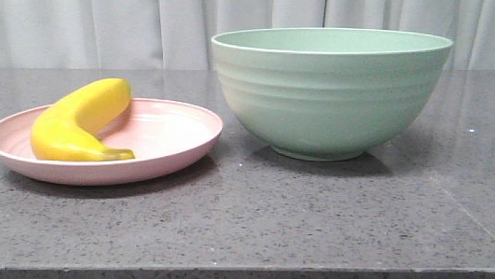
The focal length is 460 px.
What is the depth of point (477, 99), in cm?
84.9
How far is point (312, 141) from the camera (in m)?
0.35
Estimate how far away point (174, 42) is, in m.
0.81
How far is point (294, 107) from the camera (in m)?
0.34
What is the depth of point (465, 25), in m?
0.83
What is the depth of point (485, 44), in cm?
81.3
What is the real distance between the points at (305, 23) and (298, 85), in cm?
53.0
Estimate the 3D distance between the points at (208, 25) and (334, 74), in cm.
58.2
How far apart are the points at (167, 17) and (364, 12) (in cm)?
34.8
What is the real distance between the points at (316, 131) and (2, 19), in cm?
71.0
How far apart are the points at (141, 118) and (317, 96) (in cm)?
22.6
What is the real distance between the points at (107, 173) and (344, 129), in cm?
17.5
